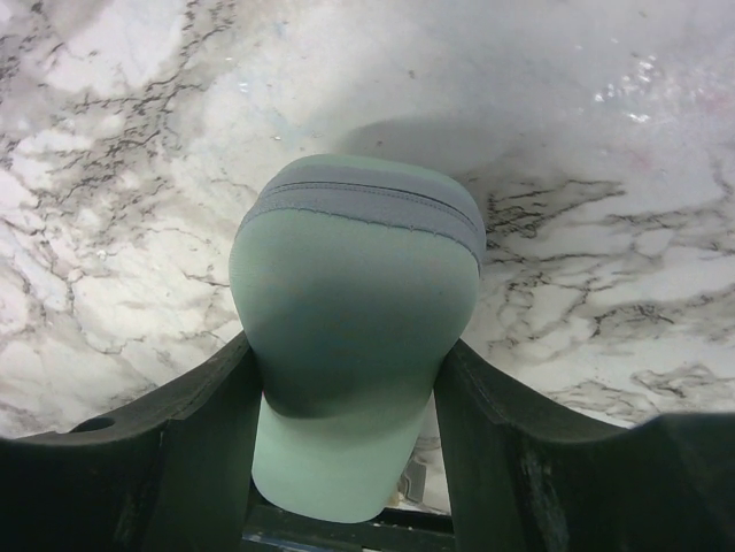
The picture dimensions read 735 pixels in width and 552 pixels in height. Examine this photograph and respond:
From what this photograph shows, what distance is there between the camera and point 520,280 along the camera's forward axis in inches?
6.35

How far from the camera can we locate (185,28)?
14.3 centimetres

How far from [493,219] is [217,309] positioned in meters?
0.144

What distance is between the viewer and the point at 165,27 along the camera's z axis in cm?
14.4

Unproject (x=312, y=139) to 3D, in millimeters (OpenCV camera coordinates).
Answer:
(-20, -47, 153)

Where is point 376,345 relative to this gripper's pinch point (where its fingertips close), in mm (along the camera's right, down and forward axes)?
(7, -2, -34)

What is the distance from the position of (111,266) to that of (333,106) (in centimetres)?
15.7

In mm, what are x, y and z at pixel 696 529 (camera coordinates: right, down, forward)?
(25, 20, 35)

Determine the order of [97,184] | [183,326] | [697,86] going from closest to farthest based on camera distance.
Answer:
[697,86] < [97,184] < [183,326]

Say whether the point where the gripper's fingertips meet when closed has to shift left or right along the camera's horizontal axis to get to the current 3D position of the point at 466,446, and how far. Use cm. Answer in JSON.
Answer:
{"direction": "right", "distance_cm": 2.7}

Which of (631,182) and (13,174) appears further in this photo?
(13,174)

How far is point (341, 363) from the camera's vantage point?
0.120 meters

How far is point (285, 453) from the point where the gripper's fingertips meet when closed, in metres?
0.051

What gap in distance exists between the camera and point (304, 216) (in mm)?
100

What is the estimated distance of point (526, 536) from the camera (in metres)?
0.067

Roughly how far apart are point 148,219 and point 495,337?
15.9 centimetres

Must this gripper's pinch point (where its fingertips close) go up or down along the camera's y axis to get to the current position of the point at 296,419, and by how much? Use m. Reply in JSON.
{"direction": "down", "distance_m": 0.025}

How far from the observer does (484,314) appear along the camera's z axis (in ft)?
0.576

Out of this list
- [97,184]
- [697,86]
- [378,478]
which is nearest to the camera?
[697,86]

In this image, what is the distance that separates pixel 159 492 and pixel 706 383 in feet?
0.600

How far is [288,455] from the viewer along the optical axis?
0.162 metres

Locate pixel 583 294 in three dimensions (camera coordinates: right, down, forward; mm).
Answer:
(75, 6, 157)

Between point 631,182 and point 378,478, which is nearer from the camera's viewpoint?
point 631,182

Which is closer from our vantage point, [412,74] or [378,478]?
[412,74]

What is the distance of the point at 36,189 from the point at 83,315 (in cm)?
8.8

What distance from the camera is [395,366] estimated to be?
12.0 centimetres

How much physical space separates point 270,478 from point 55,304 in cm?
18.9
